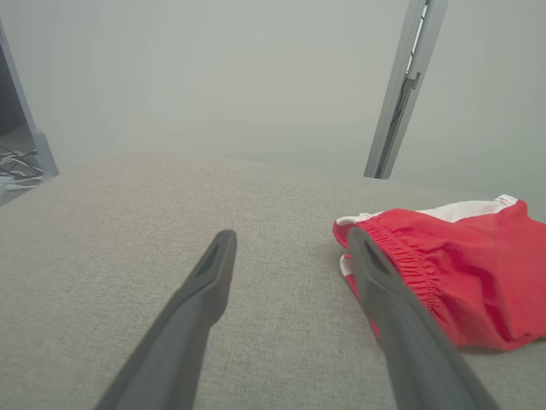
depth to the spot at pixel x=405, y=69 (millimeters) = 552
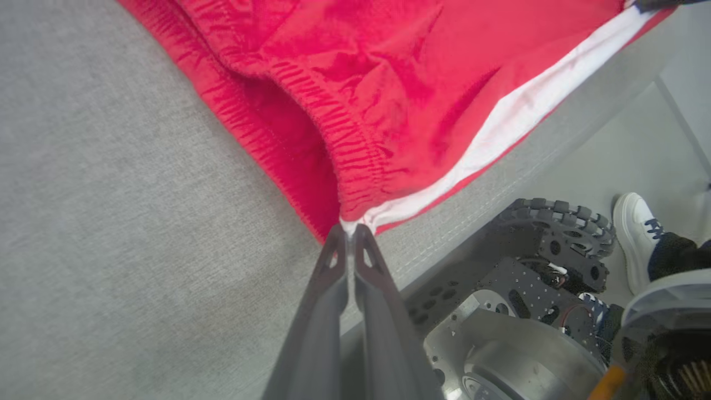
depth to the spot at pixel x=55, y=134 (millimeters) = 102
